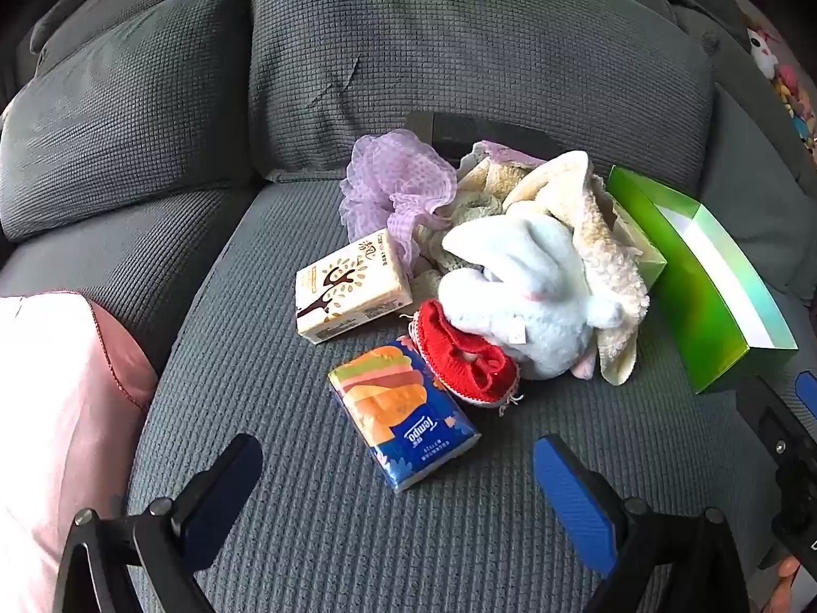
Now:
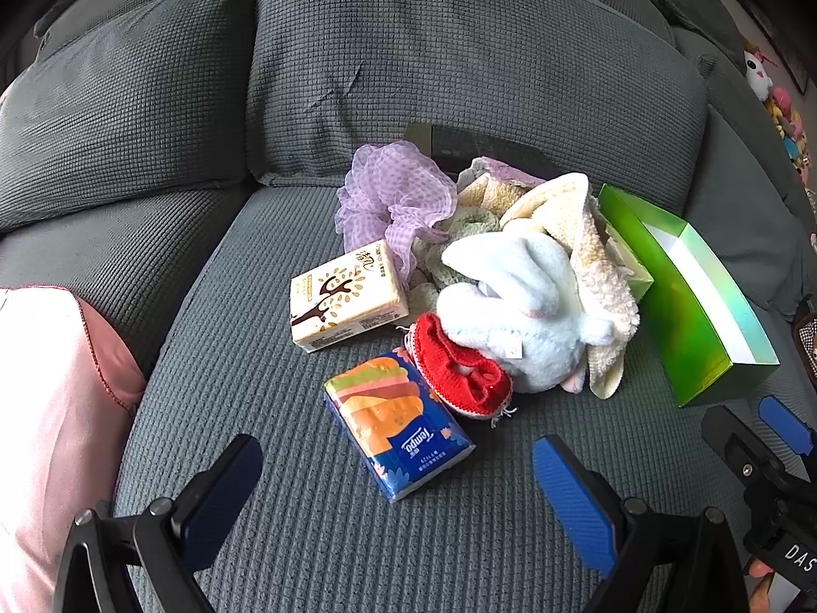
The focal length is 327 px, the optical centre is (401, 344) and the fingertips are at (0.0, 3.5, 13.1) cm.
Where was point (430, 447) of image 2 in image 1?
[434, 436]
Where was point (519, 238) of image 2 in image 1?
[521, 221]
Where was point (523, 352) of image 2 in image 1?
[527, 337]
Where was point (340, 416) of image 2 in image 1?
[344, 406]
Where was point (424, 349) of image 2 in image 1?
[428, 337]
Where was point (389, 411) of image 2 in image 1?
[392, 400]
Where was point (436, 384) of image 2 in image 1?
[440, 372]
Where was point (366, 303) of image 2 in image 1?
[368, 292]
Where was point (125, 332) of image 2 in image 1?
[137, 332]
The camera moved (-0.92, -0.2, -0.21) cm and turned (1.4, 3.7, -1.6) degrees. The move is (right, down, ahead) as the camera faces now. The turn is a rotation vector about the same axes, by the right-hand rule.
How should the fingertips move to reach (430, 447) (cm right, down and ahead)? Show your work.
Same point in image 1: (434, 436)
Lens distortion: small
Corrected for the turn = (434, 436) rotated by (-1.4, -3.7, 1.6) degrees = (410, 445)
Disparity in x = 410 - 430 = -20 px
Pixels from centre = 410 - 401 = 9 px
Depth = (focal length * move right - pixels from centre * move ahead) / disparity = (327 * (-0.92) - 9 * (-0.21)) / (-20) = (-300.84 - (-1.89)) / (-20) = -298.95 / (-20) = 14.9 cm
Right of the camera = (x - centre x) * depth / focal length = (430 - 401) * 14.9 / 327 = 1.3 cm
Down from the camera = (y - centre y) * depth / focal length = (447 - 344) * 14.9 / 327 = 4.7 cm
From the fingertips = (right, down, depth) - fingertips = (1.3, 4.7, 14.9) - (0.0, 3.5, 13.1) = (1.3, 1.2, 1.8) cm
Between the fingers? no
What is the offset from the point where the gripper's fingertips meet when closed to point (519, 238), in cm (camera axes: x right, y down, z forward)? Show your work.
Same point in image 1: (521, 221)
Lens distortion: large, but it mostly cancels out here
Corrected for the turn = (521, 221) rotated by (-1.4, -3.7, 1.6) degrees = (500, 236)
Disparity in x = 500 - 519 = -19 px
Pixels from centre = 500 - 401 = 99 px
Depth = (focal length * move right - pixels from centre * move ahead) / disparity = (327 * (-0.92) - 99 * (-0.21)) / (-19) = (-300.84 - (-20.79)) / (-19) = -280.05 / (-19) = 14.7 cm
Right of the camera ≈ 5.8 cm
Down from the camera ≈ -5.2 cm
From the fingertips = (right, down, depth) - fingertips = (5.8, -5.2, 14.7) - (0.0, 3.5, 13.1) = (5.8, -8.7, 1.6) cm
Between the fingers? no
